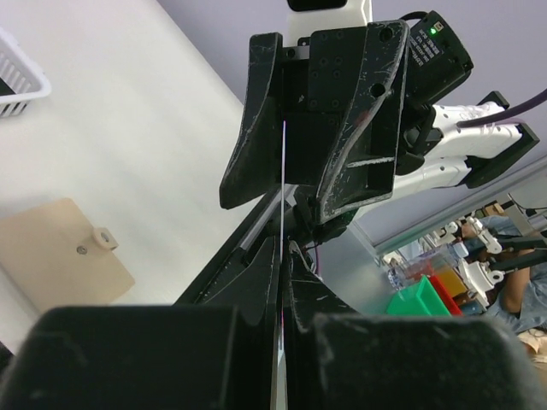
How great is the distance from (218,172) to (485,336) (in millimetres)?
519

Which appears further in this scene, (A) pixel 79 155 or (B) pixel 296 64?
(A) pixel 79 155

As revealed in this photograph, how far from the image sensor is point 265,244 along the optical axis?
0.447 ft

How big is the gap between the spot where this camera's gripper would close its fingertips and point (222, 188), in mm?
49

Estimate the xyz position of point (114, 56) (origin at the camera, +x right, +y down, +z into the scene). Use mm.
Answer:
(-242, -221, 490)

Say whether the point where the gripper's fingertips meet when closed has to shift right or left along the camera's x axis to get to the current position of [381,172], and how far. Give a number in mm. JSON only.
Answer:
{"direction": "right", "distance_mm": 61}

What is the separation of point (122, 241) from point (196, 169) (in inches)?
7.00

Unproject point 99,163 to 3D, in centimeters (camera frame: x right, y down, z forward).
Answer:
(-20.2, -4.8, 37.5)

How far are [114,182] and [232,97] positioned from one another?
0.402 metres

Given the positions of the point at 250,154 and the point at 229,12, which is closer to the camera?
the point at 250,154

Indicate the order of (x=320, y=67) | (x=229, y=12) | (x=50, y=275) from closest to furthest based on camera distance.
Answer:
(x=320, y=67) < (x=50, y=275) < (x=229, y=12)

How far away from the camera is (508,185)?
0.684 metres

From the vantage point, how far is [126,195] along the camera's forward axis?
37.9 cm

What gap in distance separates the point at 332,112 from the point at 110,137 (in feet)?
1.019

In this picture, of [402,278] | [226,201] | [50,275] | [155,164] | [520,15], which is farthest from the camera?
[402,278]

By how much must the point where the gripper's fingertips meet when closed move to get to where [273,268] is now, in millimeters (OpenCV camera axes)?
(-2, 1, -43)

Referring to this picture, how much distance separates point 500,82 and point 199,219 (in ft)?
1.983

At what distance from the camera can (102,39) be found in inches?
19.34

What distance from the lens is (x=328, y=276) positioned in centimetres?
61.0

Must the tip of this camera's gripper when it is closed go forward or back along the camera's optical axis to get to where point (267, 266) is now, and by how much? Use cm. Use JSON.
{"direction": "back", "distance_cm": 4.1}

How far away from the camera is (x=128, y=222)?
0.364 meters

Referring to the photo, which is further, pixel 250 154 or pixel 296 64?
pixel 296 64

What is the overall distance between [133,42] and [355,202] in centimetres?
53.0

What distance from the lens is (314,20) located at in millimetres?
213

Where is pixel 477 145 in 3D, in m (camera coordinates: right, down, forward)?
(0.251, -0.075, 0.416)

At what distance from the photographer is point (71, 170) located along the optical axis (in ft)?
1.134

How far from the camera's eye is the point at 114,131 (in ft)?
1.367
